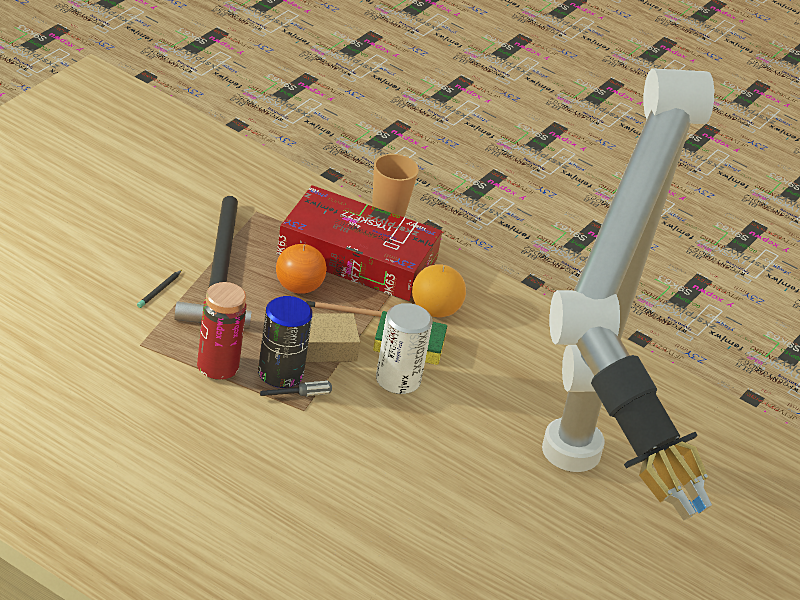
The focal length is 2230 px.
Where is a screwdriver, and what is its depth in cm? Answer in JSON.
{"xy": [303, 389], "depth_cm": 314.9}
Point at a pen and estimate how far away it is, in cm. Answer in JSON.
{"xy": [344, 308], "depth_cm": 331.6}
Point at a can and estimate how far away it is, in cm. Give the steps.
Pixel: (403, 348)
Edge pixels: (395, 393), (412, 304)
Size in the image = √((412 − 395)² + (393 − 304)²) = 91 px
Real size ≈ 13.3 cm
Depth = focal length × real size ÷ size in the image = 2230 × 13.3 ÷ 91 = 325.9 cm
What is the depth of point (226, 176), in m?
3.547
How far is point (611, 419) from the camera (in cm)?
321.9
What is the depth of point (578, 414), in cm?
307.4
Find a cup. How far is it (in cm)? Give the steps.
Pixel: (393, 183)
Edge pixels: (383, 209), (399, 155)
Size in the image = √((399 − 383)² + (209 − 155)²) = 56 px
Real size ≈ 9.1 cm
Depth = focal length × real size ÷ size in the image = 2230 × 9.1 ÷ 56 = 362.4 cm
